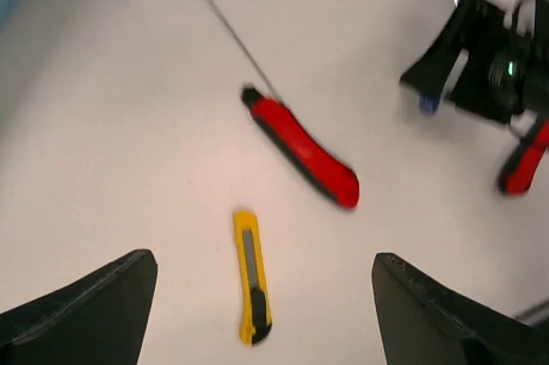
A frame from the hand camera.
In standard image coordinates, where y grows downward, which of the yellow utility knife at (257, 314) or the red utility knife at (334, 179) has the larger y value?
the yellow utility knife

Taking image rows numbered from the bottom, is the row of the red utility knife at (334, 179) minus the row of the yellow utility knife at (257, 314) negative or positive?
positive

